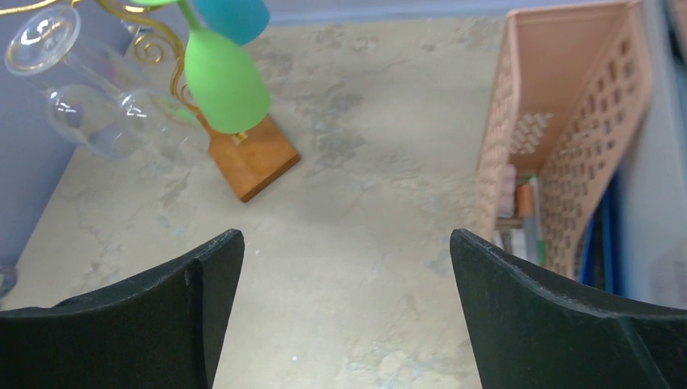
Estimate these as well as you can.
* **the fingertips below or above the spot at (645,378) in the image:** above
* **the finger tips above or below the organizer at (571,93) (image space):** below
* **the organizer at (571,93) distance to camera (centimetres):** 32.7
